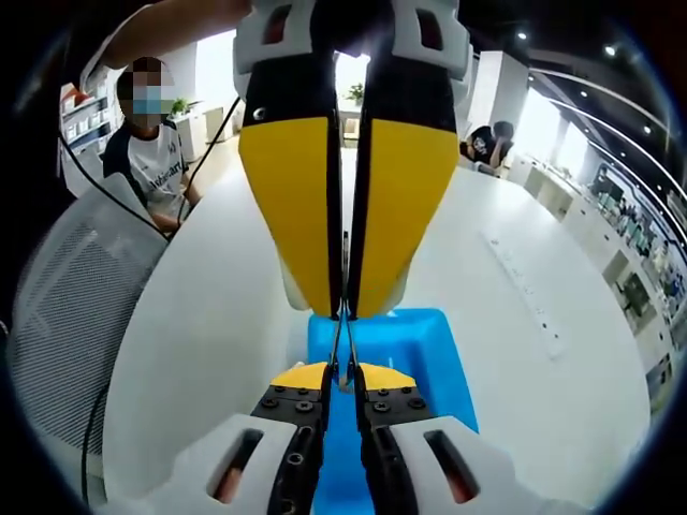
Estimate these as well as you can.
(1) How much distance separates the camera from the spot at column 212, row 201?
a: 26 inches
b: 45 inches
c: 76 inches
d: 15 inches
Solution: d: 15 inches
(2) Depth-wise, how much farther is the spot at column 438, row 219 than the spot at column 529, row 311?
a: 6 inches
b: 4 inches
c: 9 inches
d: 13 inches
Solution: a: 6 inches
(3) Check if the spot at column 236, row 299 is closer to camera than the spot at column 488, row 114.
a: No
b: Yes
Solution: b: Yes
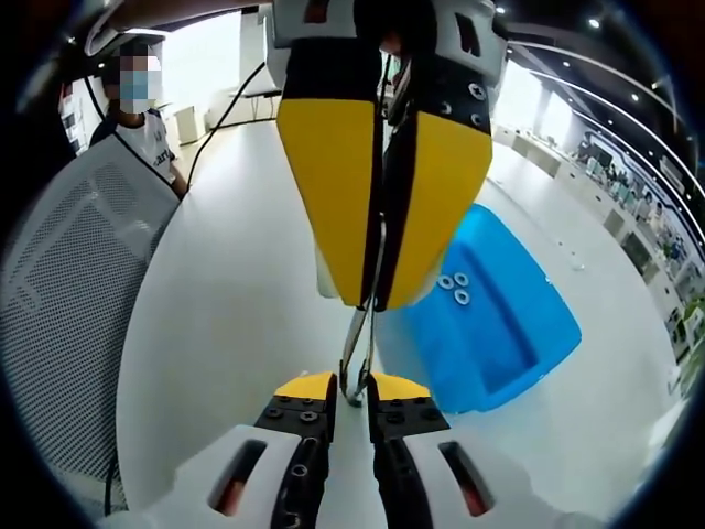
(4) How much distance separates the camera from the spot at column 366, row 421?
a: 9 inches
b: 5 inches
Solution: b: 5 inches
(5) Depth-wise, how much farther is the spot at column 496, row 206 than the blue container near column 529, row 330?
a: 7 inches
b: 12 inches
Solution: a: 7 inches
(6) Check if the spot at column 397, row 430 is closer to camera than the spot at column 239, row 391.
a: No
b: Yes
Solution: b: Yes
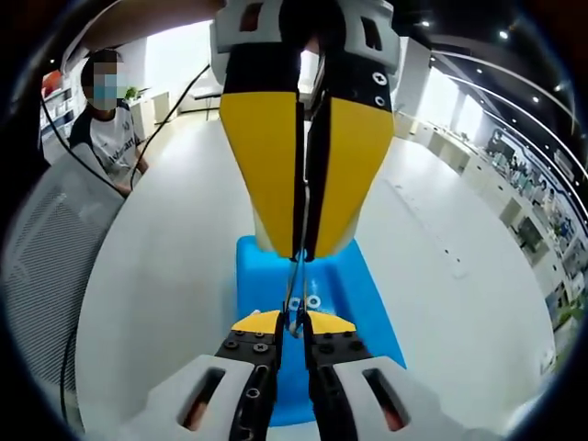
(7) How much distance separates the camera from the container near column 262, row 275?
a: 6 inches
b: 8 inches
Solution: b: 8 inches
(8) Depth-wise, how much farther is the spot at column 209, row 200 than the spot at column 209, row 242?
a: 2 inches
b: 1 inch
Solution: a: 2 inches
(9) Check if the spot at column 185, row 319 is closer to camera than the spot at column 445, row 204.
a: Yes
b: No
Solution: a: Yes
